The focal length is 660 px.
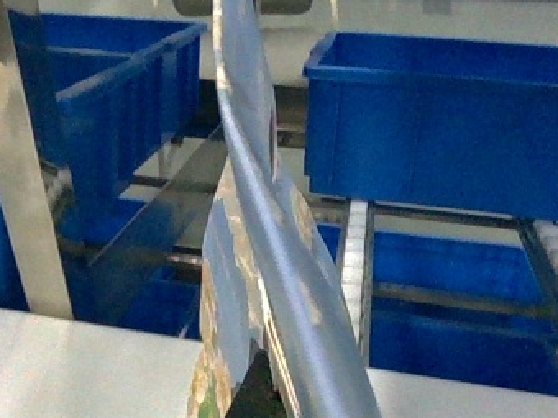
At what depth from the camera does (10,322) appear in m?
0.472

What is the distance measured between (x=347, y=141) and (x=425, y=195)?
0.387 feet

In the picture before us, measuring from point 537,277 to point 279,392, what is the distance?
2.403 feet

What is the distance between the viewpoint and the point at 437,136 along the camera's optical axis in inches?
30.96

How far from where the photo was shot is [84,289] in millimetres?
490

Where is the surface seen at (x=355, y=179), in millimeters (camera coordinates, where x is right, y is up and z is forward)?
(94, 36, 832)

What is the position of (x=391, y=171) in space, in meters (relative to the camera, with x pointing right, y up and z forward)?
(0.136, 0.046, 0.817)

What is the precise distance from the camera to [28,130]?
38.4 cm

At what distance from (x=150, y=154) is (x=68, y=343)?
0.484 meters

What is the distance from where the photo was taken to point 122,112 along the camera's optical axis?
0.780 metres

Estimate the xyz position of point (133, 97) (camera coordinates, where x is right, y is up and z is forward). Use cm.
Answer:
(-18.1, 13.9, 81.1)

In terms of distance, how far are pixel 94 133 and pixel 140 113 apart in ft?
0.500

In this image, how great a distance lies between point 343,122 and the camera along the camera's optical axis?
800 millimetres

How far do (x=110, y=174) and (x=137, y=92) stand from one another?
4.59 inches

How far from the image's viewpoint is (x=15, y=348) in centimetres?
45.4

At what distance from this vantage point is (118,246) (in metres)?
0.586

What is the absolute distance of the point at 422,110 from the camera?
2.544 feet
